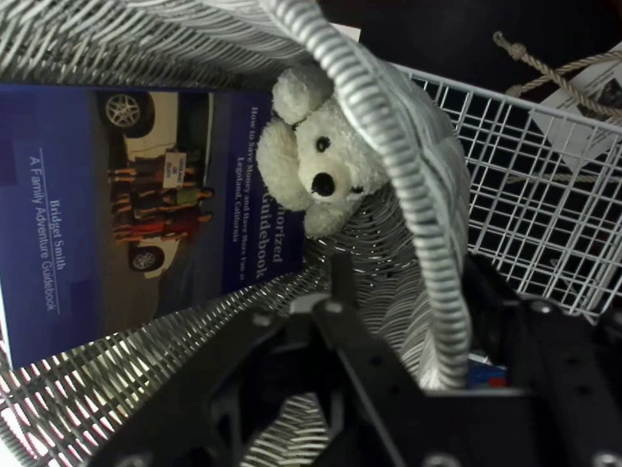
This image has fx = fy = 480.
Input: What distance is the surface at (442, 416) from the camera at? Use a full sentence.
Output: The surface at (442, 416) has a depth from the camera of 3.1 inches.
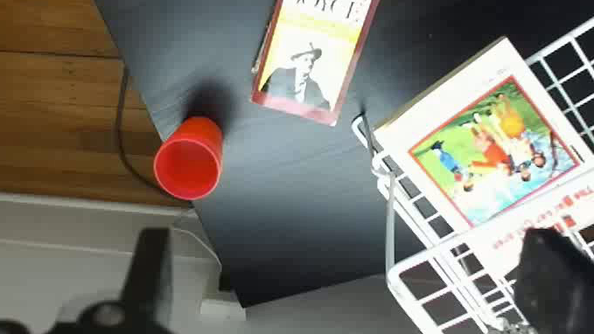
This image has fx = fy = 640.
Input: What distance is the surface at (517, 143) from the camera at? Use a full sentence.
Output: The surface at (517, 143) has a depth from the camera of 23.9 inches.
